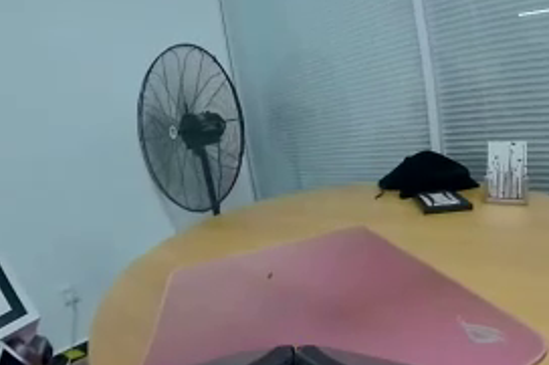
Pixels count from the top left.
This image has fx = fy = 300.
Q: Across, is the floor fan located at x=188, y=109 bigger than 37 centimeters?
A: yes
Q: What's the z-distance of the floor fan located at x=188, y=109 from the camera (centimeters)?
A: 132.7 centimeters
